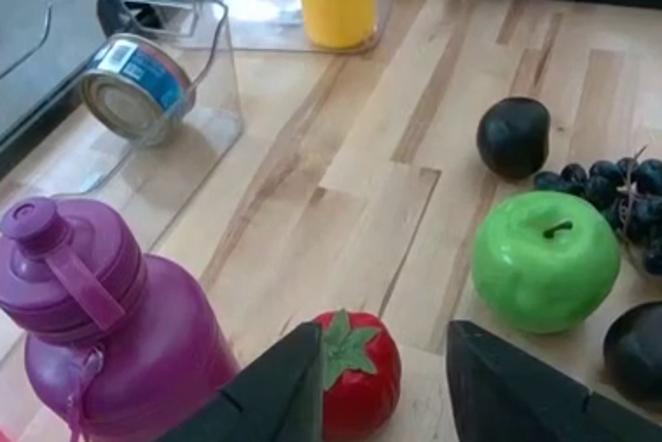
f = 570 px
- Answer true or false: in the wrist camera view, the gripper is to the right of the green apple located at x=547, y=247.
- false
- Looking at this photo, which side of the green apple located at x=547, y=247 holds the purple bottle located at x=128, y=352, right or left?
- left
- If the picture were flipped upside down, would the green apple located at x=547, y=247 be below the purple bottle located at x=128, y=352?
- yes
- From the camera's viewpoint, would 'go right of the purple bottle located at x=128, y=352' be a good hint for finding the red tomato located at x=360, y=352?
- yes
